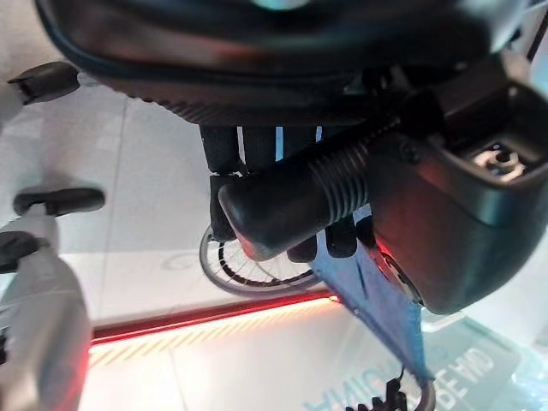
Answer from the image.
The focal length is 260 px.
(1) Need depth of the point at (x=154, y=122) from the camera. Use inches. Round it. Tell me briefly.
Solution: The point at (x=154, y=122) appears at a camera distance of 29 in.
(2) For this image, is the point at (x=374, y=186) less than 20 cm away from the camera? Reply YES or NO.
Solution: YES
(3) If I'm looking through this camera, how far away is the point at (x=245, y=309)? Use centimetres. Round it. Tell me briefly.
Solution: Measured from the camera, the point at (x=245, y=309) is 125 cm away.
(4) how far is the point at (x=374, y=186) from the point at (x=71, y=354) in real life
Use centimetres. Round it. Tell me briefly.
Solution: Taking depth into account, the point at (x=71, y=354) and the point at (x=374, y=186) are 36 cm apart.
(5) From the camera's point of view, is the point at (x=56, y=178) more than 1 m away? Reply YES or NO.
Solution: NO
